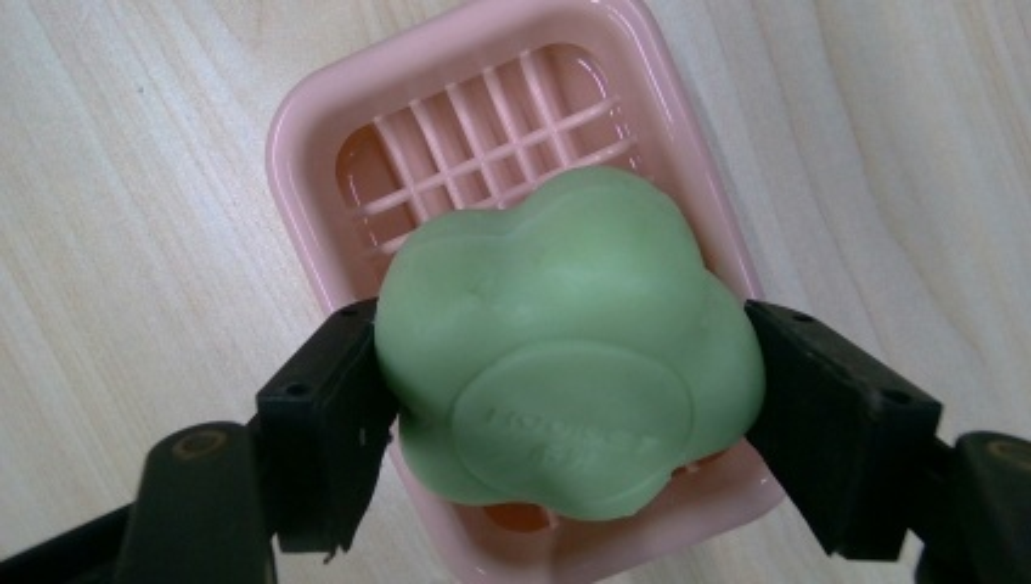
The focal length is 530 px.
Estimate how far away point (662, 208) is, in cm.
7.2
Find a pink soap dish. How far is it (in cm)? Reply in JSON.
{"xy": [524, 91], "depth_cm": 11.4}
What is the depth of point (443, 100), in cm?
11.5
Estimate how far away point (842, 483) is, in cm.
6.9
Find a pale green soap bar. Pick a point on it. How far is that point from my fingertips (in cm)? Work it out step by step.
Where the fingertips would meet: pixel (556, 322), depth ≈ 11.2 cm
Pale green soap bar: pixel (567, 346), depth ≈ 6.9 cm
Forward = object depth - fingertip depth = 6.9 - 11.2 = -4.3 cm
Right of the fingertips ≈ -0.2 cm
Down from the fingertips ≈ 0.1 cm
Distance = √(forward² + right² + down²) = √((-4.3)² + (-0.2)² + 0.1²) = 4.3 cm
